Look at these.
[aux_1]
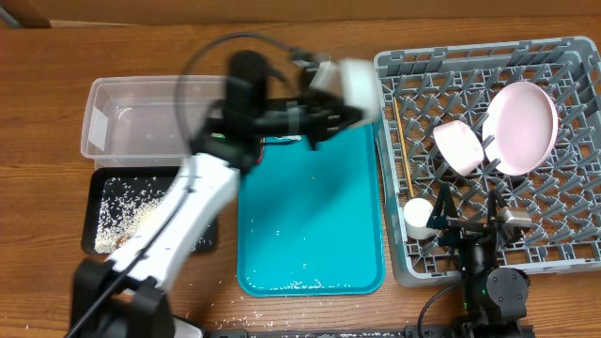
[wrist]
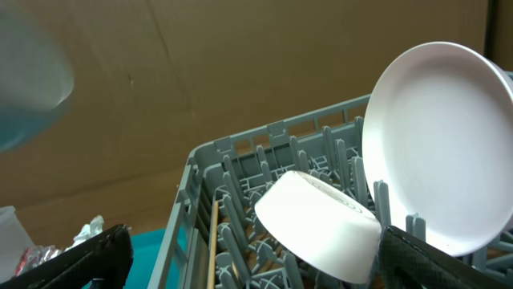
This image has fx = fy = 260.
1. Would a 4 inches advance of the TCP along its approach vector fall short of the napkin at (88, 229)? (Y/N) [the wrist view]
Y
